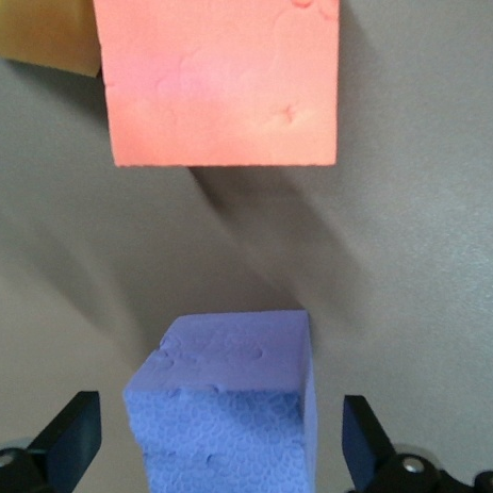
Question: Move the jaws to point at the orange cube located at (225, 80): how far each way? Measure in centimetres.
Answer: 0.5 cm right and 11.1 cm up should do it.

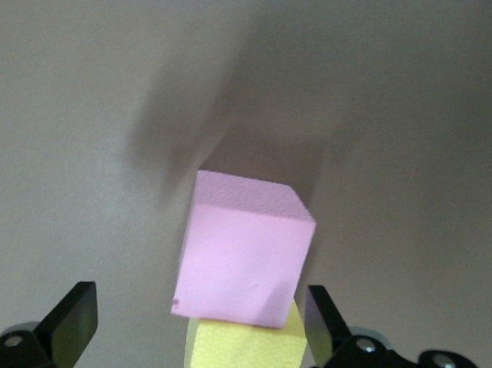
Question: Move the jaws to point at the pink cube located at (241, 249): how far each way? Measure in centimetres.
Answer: 1.9 cm right and 2.3 cm up should do it.

